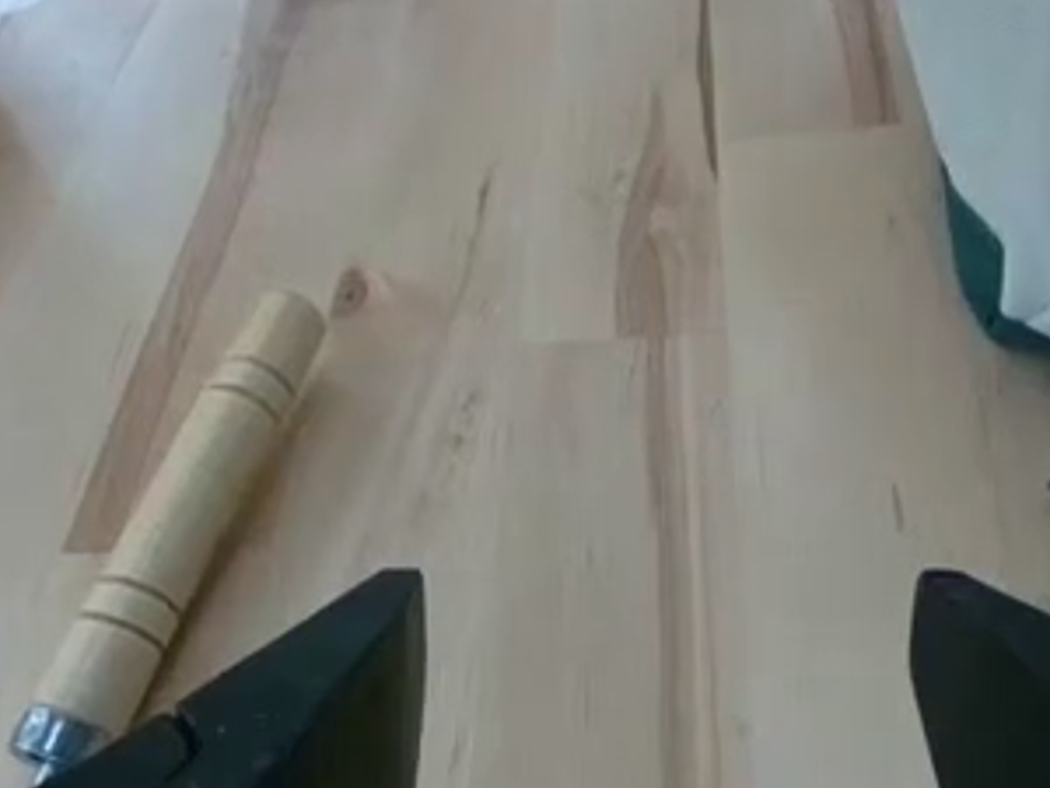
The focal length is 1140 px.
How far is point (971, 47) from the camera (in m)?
0.169
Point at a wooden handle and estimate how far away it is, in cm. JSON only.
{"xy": [96, 677], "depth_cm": 18.7}
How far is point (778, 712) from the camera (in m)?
0.179
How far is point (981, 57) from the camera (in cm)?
16.7
